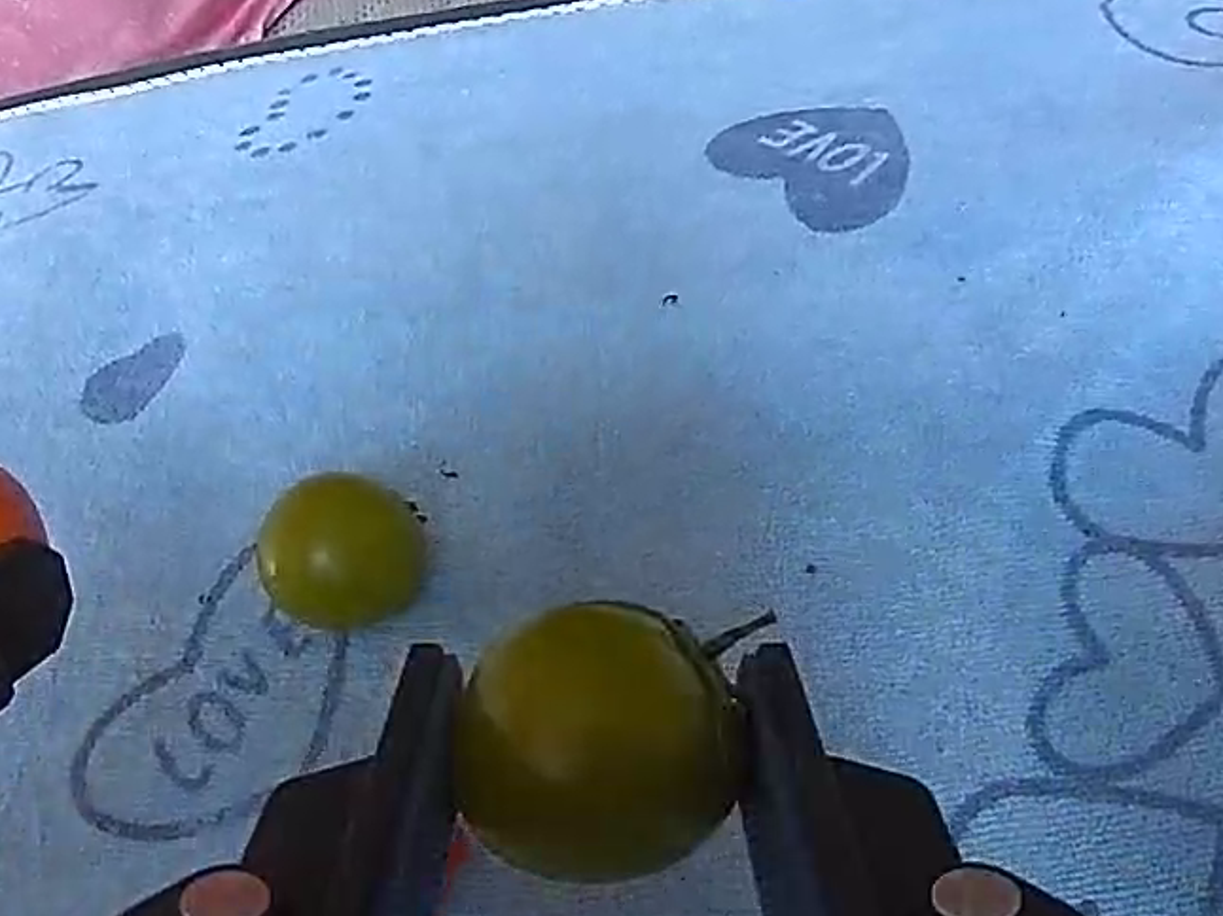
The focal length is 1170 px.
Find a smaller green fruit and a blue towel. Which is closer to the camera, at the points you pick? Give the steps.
Smaller green fruit: pixel (343, 538), depth ≈ 23.2 cm
Blue towel: pixel (1028, 334), depth ≈ 27.6 cm
Compare the depths: 23.2 < 27.6
Answer: smaller green fruit
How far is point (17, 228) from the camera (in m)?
0.41
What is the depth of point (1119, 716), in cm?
19.6
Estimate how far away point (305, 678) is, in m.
0.24
